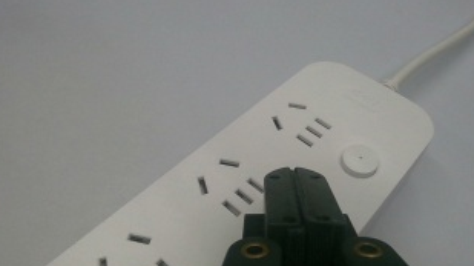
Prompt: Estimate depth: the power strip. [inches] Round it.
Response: 6 inches

